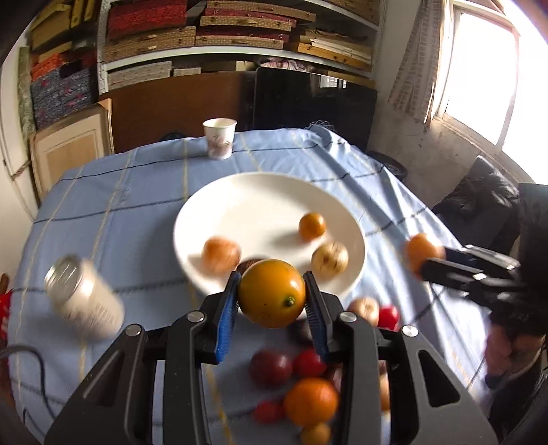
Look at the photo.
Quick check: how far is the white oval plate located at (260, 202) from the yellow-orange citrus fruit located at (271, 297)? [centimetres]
Looks like 26.5 centimeters.
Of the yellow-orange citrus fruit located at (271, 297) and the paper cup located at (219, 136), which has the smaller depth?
The closer one is the yellow-orange citrus fruit.
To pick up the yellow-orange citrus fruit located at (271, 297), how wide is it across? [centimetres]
3.4 centimeters
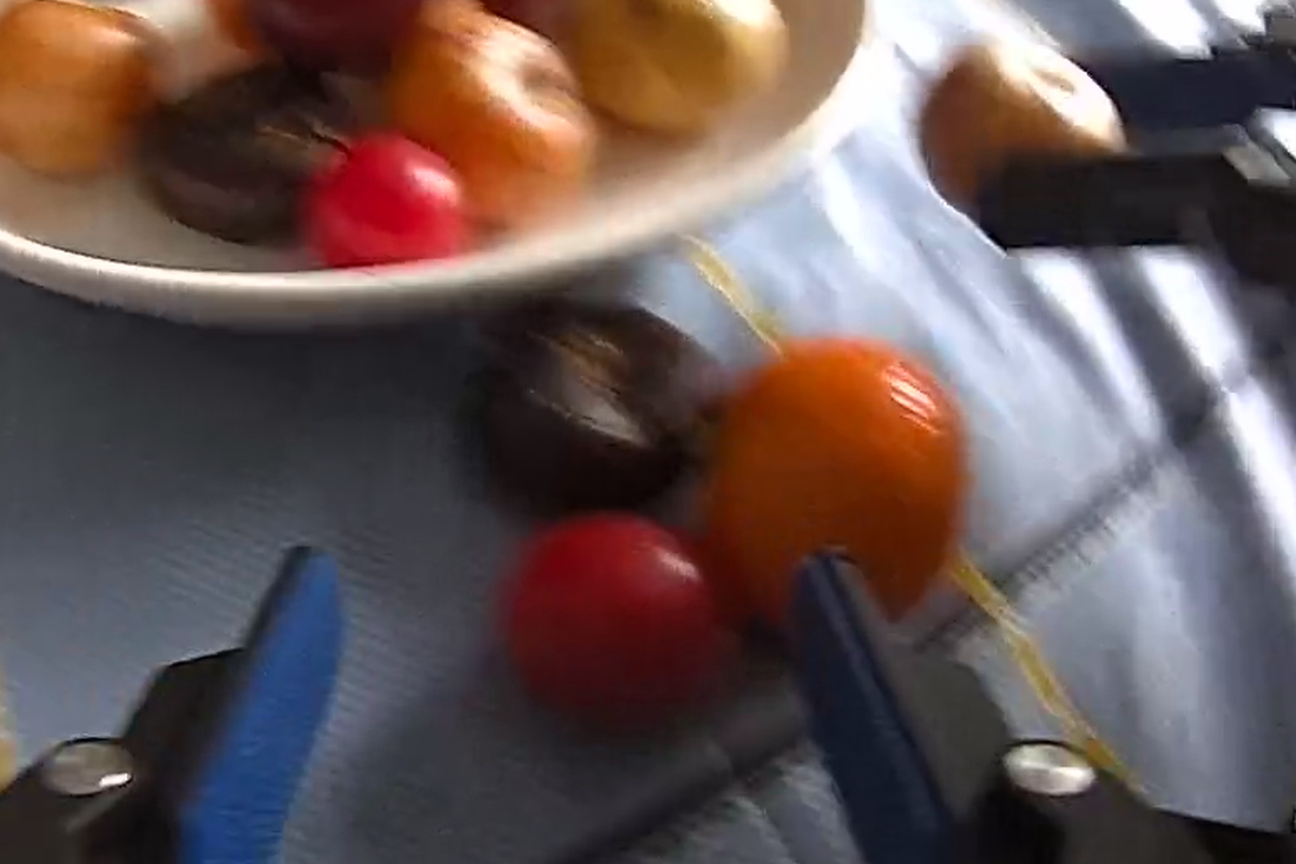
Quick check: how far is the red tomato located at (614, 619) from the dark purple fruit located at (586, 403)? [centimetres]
Looks like 3.8 centimeters.
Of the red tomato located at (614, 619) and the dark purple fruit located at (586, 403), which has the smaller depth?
The closer one is the red tomato.
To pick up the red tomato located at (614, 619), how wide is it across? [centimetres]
3.0 centimeters
